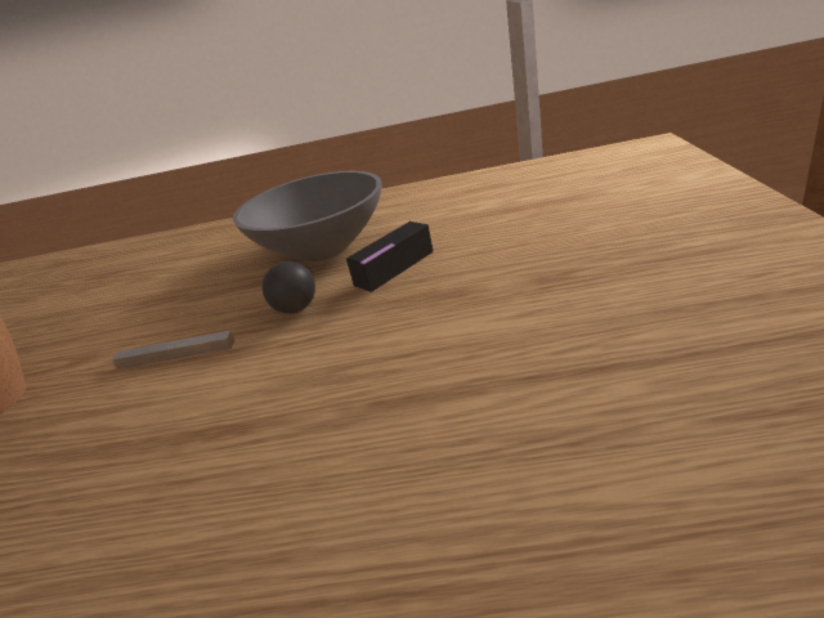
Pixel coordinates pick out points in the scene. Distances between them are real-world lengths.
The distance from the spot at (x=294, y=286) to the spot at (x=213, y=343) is 3.0 inches.
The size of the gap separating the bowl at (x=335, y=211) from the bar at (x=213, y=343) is 3.7 inches.
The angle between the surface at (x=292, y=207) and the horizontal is 52°.
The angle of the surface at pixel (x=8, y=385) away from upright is 15°.
